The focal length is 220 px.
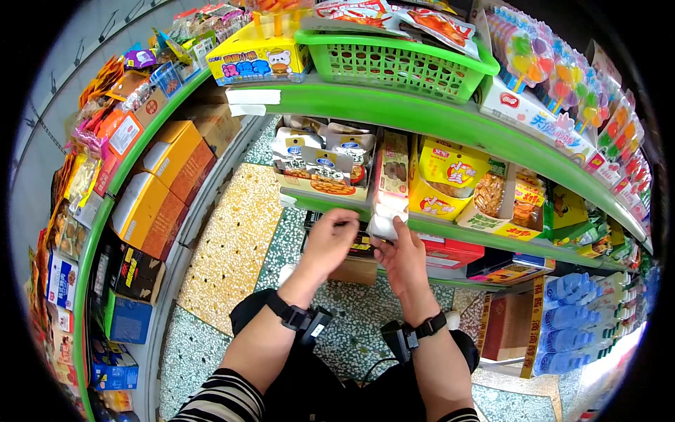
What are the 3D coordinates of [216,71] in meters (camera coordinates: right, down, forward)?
(-0.149, -0.173, 0.195)

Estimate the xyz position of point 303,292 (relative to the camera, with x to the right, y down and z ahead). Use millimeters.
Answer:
(-48, 116, 289)

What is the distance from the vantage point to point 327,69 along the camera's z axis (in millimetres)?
184

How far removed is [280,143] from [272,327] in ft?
0.996

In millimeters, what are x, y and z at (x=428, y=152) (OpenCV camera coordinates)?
(137, -88, 295)

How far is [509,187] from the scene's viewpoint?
13.67 inches

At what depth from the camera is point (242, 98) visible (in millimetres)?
224

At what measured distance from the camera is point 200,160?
2.650 ft

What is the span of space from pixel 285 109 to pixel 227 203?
0.889 m

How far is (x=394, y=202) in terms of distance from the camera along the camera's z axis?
0.378 m

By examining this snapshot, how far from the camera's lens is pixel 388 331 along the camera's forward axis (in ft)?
0.890

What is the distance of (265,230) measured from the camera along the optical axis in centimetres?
92.7

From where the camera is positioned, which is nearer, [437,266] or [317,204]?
[317,204]

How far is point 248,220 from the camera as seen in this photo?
3.116 ft

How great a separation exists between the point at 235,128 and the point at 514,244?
3.976 feet

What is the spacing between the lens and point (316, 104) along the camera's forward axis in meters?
0.233

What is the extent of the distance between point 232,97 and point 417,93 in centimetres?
21.9

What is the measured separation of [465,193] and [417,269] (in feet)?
0.525

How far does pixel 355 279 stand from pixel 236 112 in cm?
72.3
